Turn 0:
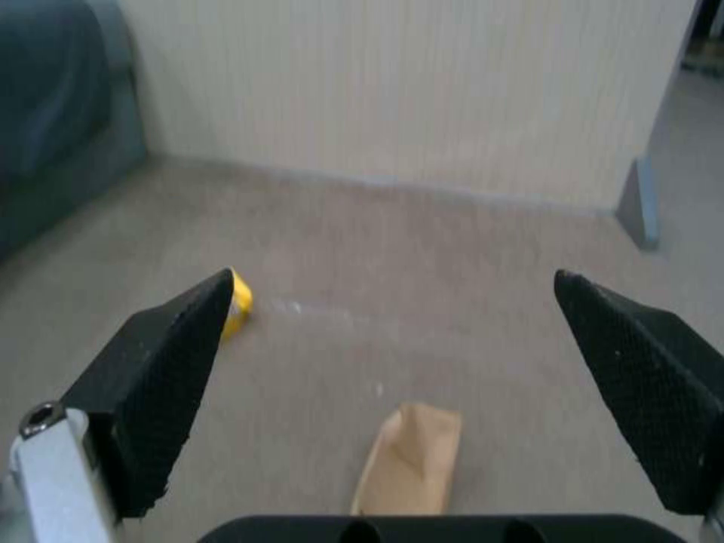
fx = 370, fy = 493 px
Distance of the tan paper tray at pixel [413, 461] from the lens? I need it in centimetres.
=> About 39.6cm.
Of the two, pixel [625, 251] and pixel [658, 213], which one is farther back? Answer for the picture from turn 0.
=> It's pixel [658, 213].
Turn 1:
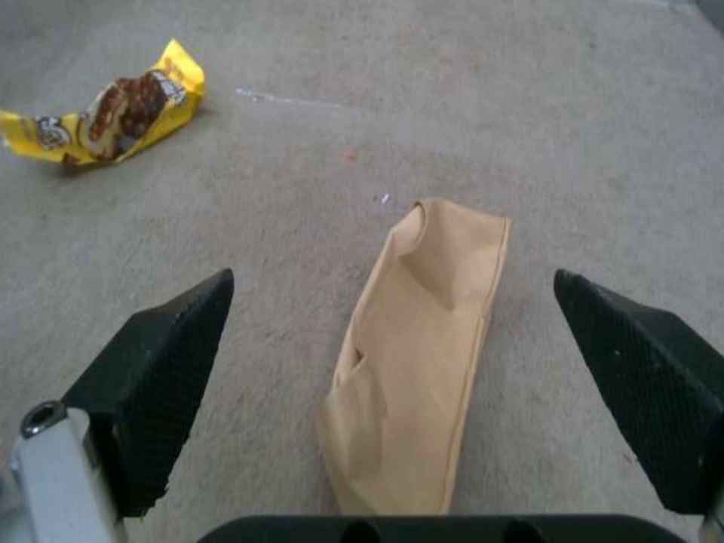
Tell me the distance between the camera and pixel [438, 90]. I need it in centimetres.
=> Its depth is about 44.5cm.
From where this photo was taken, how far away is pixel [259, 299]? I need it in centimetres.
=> Pixel [259, 299] sits about 27.4cm away.
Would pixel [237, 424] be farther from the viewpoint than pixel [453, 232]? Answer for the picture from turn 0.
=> no
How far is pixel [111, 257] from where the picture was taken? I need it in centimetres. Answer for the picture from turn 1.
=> Estimated at 29.2cm.
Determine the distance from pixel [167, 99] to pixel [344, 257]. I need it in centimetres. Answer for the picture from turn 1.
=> Approximately 24.3cm.
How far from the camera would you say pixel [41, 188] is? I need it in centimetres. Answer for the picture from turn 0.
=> Depth: 69.3cm.
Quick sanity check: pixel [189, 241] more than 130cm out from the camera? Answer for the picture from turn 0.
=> no
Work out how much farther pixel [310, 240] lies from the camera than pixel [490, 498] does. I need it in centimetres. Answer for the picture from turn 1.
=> 9.5cm.
